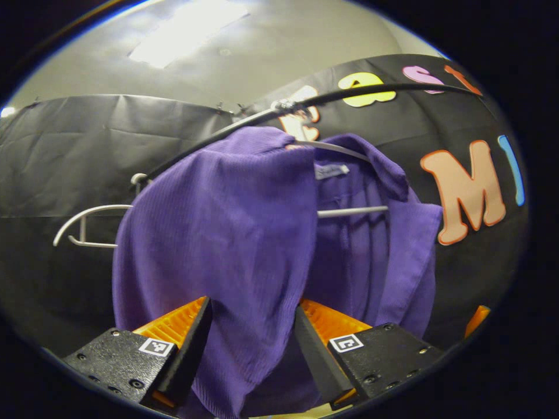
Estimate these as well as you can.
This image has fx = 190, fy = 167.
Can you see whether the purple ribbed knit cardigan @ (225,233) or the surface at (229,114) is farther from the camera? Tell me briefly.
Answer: The surface at (229,114) is the more distant one.
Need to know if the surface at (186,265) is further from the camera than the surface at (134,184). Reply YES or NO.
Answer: NO
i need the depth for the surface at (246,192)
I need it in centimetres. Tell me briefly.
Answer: Looks like 12.8 centimeters.
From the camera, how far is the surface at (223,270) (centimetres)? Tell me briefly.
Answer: The surface at (223,270) sits about 12.5 centimeters away.
